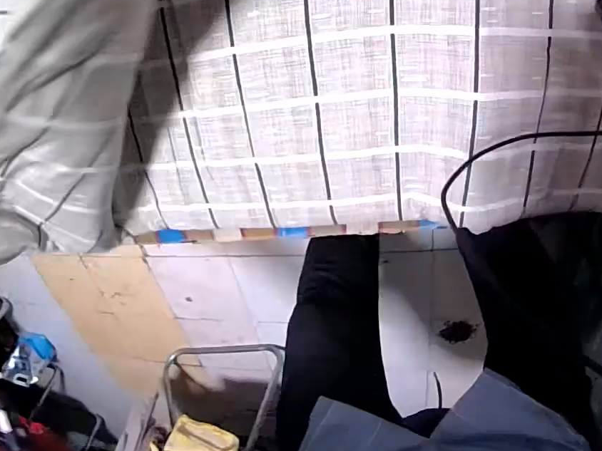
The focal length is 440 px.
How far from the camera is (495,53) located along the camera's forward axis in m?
0.438

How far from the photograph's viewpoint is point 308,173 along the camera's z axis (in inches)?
23.55

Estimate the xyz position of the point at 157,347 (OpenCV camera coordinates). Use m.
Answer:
(-0.634, 0.535, 1.802)

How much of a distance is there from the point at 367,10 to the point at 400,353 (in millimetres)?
1351

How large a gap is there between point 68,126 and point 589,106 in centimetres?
61.6

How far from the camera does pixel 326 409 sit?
1.743 feet

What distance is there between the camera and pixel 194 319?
5.366 ft

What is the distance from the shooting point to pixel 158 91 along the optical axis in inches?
22.31

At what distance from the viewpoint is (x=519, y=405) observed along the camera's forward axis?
0.458 metres

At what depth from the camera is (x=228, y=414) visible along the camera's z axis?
194.9 cm

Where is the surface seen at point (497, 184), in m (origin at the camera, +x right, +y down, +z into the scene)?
(0.258, -0.053, 0.534)

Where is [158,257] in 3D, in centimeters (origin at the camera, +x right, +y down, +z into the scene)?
(-48.8, 11.3, 144.2)

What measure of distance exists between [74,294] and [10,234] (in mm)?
1331

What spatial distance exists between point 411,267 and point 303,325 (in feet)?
2.273

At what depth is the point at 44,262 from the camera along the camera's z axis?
1614mm

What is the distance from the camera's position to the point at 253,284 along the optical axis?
4.758ft
